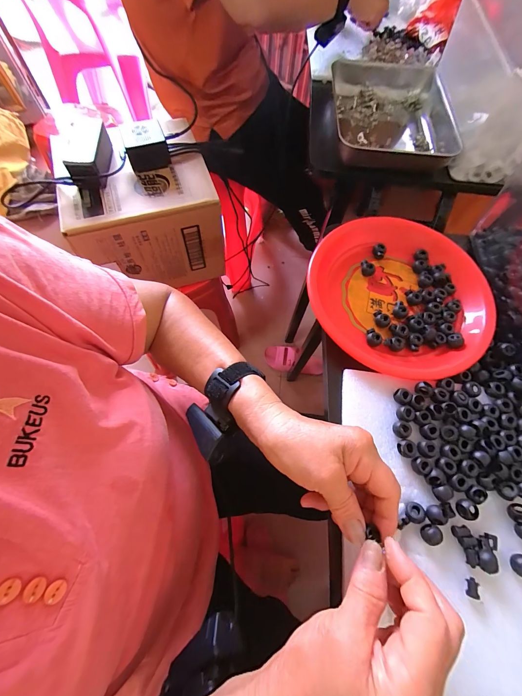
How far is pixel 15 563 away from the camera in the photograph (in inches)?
6.52

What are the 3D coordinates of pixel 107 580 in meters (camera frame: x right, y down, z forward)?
(-0.113, 0.172, 0.205)

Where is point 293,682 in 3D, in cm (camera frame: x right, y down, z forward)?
(2.0, 20.8, 17.4)

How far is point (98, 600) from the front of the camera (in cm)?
19.7

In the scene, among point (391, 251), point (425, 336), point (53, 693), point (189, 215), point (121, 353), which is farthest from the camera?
point (189, 215)

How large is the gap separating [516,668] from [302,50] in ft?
4.927

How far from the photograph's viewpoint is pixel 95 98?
4.637 feet

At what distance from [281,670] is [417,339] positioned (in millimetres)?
321

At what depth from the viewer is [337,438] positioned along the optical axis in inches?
8.71

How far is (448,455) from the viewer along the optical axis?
11.14 inches

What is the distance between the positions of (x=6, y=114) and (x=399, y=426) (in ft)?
5.965

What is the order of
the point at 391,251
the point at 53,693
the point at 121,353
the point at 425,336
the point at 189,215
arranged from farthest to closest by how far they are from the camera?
the point at 189,215 > the point at 391,251 > the point at 425,336 > the point at 121,353 > the point at 53,693

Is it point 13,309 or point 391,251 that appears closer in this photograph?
point 13,309

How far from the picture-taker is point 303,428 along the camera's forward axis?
0.232 meters

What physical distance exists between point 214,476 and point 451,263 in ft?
1.547

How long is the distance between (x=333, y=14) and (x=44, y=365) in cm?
79.4

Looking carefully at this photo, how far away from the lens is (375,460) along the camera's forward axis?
0.717 ft

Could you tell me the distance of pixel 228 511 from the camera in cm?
45.4

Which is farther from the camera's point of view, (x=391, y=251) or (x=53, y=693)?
(x=391, y=251)

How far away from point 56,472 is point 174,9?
77.6cm

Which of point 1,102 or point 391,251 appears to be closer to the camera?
point 391,251

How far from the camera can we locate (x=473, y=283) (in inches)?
14.65

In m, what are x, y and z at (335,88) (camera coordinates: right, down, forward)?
(0.142, -0.495, 0.530)
